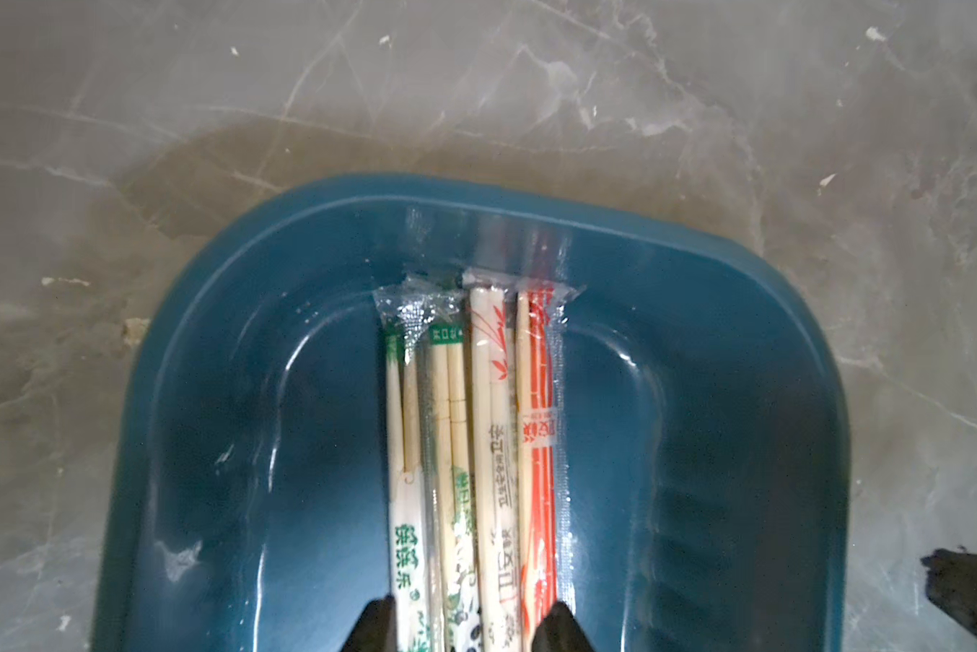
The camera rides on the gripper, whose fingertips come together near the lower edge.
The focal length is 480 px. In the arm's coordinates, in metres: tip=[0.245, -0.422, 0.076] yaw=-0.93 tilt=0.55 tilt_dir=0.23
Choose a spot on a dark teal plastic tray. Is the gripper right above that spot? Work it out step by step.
Dark teal plastic tray: pixel (707, 428)
Where the gripper would land: (415, 540)
Offset right in the image ≈ 0.094 m
Offset up in the image ≈ 0.030 m
Image right, in the arm's axes = (cos(yaw), sin(yaw)) = (cos(-0.93), sin(-0.93)) = (0.598, -0.802)
Image up, in the arm's axes = (-sin(yaw), cos(yaw)) = (0.802, 0.598)
Move = offset right × image right + offset up × image up = 0.094 × (0.598, -0.802) + 0.030 × (0.802, 0.598) = (0.080, -0.057) m
Target = tip + move = (0.245, -0.422) + (0.080, -0.057) = (0.325, -0.479) m
Distance to move = √(0.080² + (-0.057)²) = 0.098 m
Lined up (within 0.02 m)? 0.098 ≥ 0.02, so no
